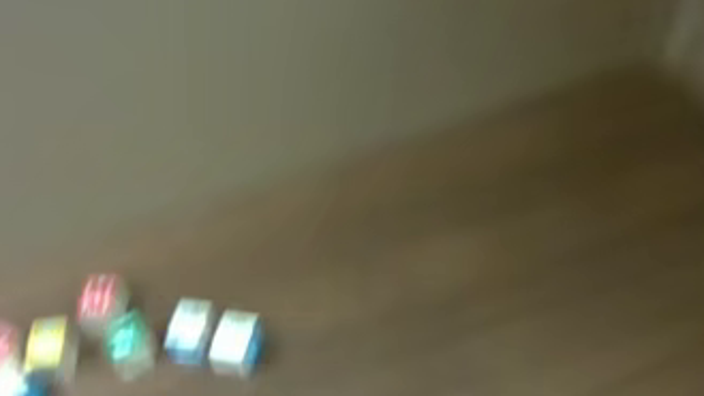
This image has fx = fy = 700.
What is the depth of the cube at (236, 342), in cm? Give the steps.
Actual size: about 5.2 cm
Edges: (229, 373), (244, 313)
Apparent size = sqrt((244 - 229)^2 + (373 - 313)^2) = 62 px
Distance = focal length * actual size / apparent size = 700 * 5.2 / 62 = 58.7 cm
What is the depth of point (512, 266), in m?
0.649
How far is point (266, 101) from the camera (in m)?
0.647
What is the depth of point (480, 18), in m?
0.674
